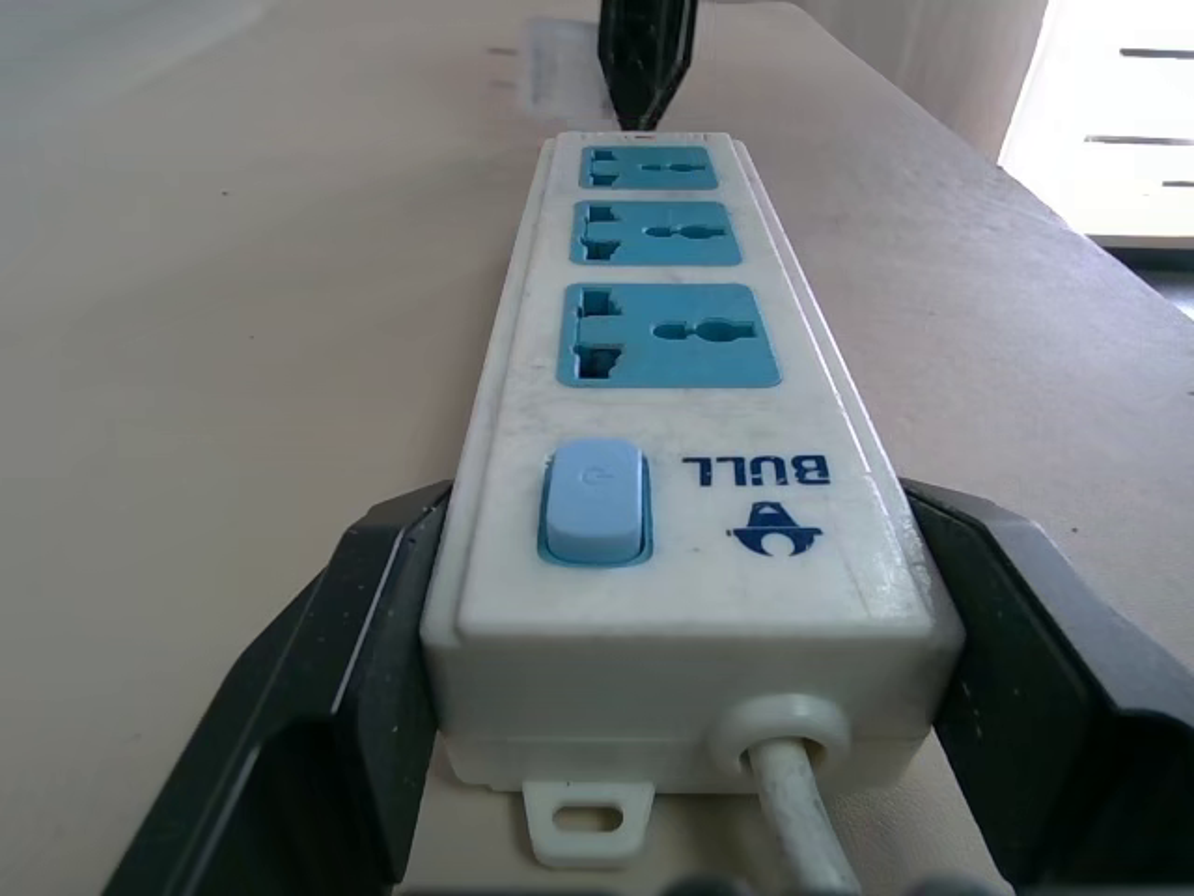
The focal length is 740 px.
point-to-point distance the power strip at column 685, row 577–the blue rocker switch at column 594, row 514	12 millimeters
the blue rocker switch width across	11 millimeters
